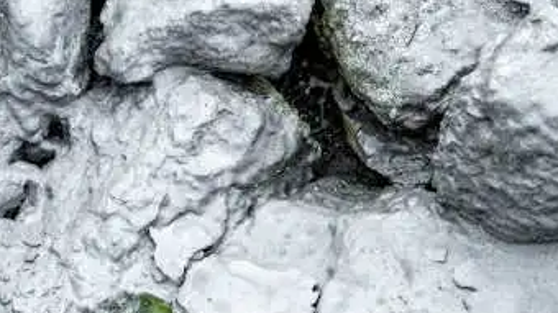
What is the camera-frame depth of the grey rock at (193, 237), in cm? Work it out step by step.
Edges: (152, 254), (228, 216)
Real size across the view ≈ 17.8 cm
Size in the image = √((228 − 152)² + (254 − 216)²) = 85 px
Focal length ≈ 1090 px
Depth = focal length × real size ÷ size in the image = 1090 × 17.8 ÷ 85 = 228.3 cm
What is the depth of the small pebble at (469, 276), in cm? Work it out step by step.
Edges: (452, 279), (486, 279)
Real size across the view ≈ 6.7 cm
Size in the image = 486 − 452 = 34 px
Depth = focal length × real size ÷ size in the image = 1090 × 6.7 ÷ 34 = 214.8 cm
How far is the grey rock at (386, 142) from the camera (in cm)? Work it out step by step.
Edges: (333, 98), (431, 166)
Real size across the view ≈ 26.4 cm
Size in the image = √((431 − 333)² + (166 − 98)²) = 119 px
Depth = focal length × real size ÷ size in the image = 1090 × 26.4 ÷ 119 = 241.8 cm
